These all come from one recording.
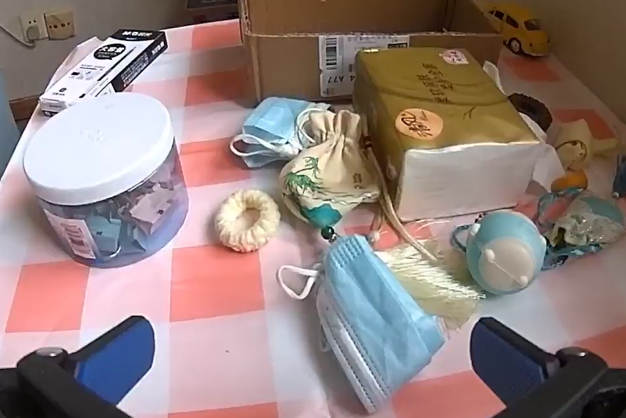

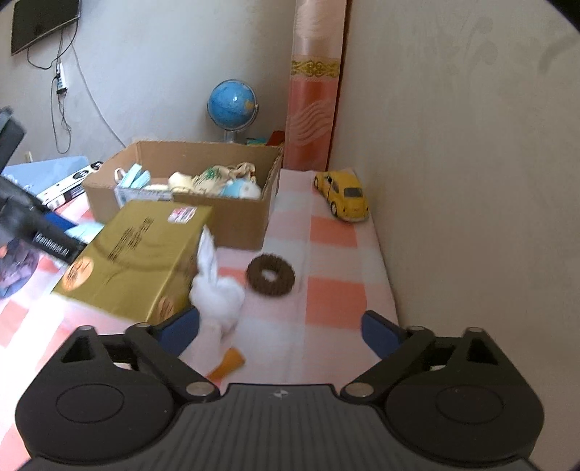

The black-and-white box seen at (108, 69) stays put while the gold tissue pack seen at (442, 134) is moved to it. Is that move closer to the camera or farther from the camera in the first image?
Farther

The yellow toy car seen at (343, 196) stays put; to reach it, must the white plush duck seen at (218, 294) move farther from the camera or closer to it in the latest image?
Farther

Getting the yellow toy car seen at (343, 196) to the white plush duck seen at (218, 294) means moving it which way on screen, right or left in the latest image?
Left

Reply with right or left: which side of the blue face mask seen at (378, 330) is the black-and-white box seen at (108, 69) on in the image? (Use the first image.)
Left

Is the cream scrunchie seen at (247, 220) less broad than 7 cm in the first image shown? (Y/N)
Y

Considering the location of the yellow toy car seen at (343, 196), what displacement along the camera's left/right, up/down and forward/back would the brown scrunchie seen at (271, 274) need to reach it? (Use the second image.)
Right: 8.6 cm, up: 9.0 cm and forward: 8.3 cm

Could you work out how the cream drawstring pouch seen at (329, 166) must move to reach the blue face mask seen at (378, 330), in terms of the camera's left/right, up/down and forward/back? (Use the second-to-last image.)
Right: 2.0 cm, down: 8.4 cm and back: 9.5 cm

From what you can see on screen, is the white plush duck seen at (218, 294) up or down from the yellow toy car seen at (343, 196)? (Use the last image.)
Down

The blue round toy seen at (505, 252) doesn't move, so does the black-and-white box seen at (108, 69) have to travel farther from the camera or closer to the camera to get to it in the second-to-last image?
Closer

